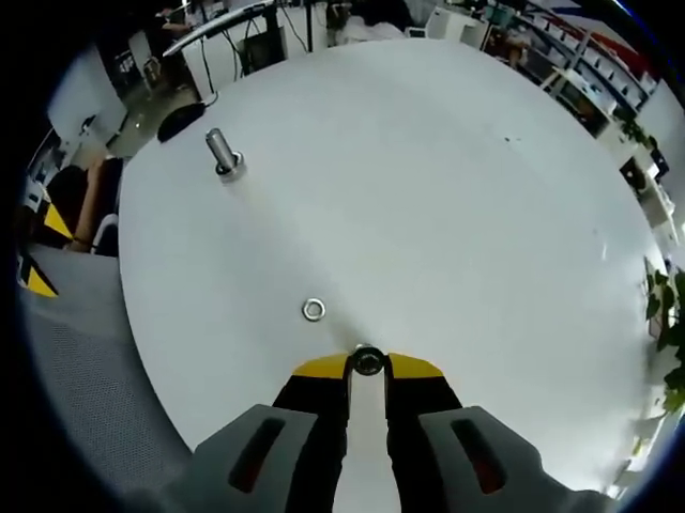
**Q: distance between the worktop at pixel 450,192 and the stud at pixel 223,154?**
246 millimetres.

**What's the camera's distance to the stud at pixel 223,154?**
191 millimetres.

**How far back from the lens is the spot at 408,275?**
187 millimetres.

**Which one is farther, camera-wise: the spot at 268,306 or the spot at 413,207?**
The spot at 413,207.

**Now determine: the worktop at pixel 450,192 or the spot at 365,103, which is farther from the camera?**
The spot at 365,103.

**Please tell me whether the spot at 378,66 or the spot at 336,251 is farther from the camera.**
The spot at 378,66.

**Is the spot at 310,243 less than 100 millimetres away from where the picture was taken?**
No.

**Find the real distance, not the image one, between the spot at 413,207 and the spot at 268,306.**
160 millimetres.

